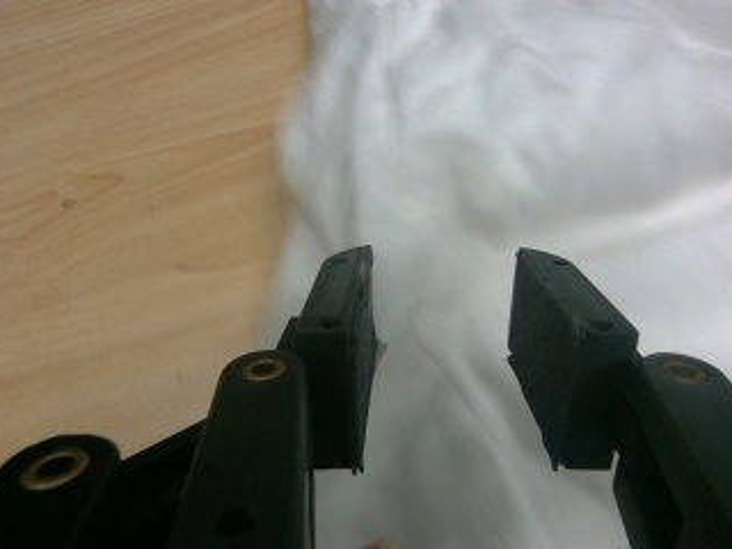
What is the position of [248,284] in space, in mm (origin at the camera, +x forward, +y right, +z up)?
(171, -40, -4)

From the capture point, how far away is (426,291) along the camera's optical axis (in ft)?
0.524

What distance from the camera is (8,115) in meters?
0.237

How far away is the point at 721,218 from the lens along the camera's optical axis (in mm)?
156

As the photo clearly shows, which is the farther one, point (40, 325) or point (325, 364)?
point (40, 325)

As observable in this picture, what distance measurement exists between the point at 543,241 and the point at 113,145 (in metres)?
0.180

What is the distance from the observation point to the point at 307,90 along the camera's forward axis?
8.50 inches

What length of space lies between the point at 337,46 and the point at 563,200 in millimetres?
127

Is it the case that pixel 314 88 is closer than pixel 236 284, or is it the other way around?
pixel 236 284

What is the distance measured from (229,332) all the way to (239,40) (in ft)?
0.501

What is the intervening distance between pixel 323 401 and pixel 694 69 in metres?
0.205

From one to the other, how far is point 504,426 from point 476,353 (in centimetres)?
2.3

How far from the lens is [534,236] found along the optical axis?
16.3cm

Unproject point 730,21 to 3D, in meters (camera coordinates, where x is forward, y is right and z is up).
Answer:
(0.201, 0.156, 0.108)

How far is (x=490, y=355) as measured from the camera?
14.6cm

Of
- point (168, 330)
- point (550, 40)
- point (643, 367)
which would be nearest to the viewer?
point (643, 367)

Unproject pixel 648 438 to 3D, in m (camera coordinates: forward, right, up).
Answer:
(0.062, 0.037, -0.021)

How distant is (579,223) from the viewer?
0.163 m

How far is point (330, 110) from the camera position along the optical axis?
0.681 feet

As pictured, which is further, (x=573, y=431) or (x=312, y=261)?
(x=312, y=261)

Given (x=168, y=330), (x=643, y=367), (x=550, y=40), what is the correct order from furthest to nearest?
(x=550, y=40) → (x=168, y=330) → (x=643, y=367)

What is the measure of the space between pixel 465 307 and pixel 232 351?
0.246 feet

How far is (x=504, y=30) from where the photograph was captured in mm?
218
